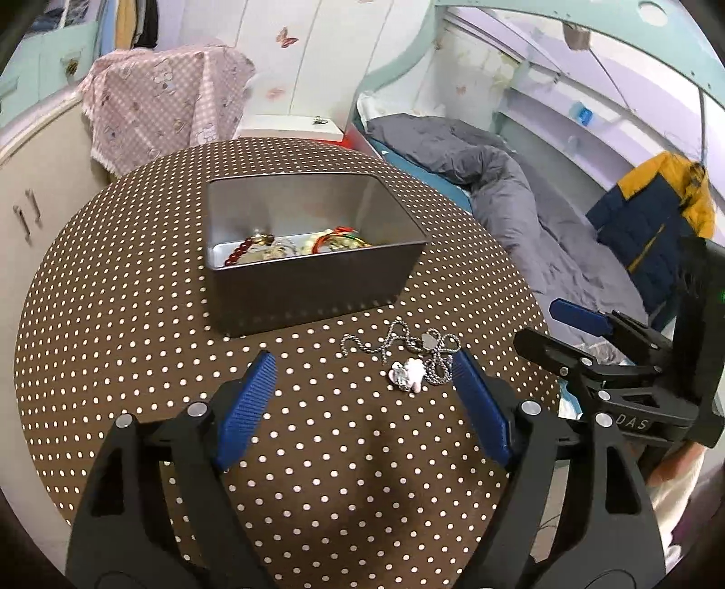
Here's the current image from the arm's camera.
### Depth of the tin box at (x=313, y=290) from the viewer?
That's 16.9 centimeters.

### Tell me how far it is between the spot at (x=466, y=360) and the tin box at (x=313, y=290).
Straight line: 10.1 centimeters.

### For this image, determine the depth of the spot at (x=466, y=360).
Looks like 10.1 centimeters.

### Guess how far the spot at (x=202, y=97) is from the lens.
I'd estimate 62.2 centimeters.

